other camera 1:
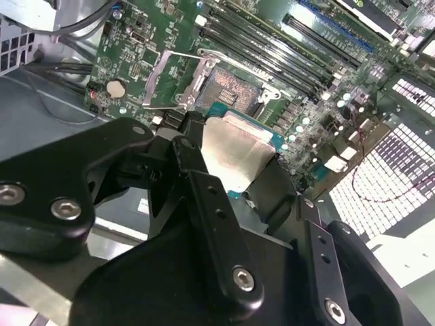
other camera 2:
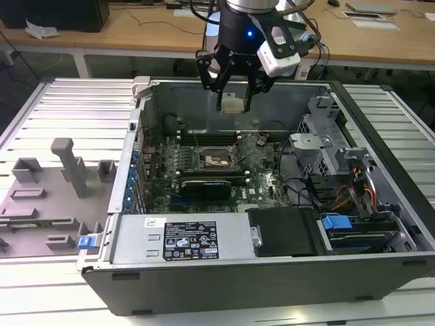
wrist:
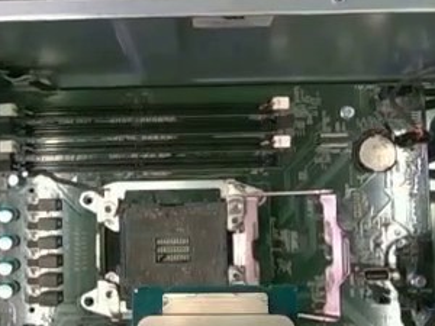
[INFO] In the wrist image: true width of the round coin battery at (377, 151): 1in.
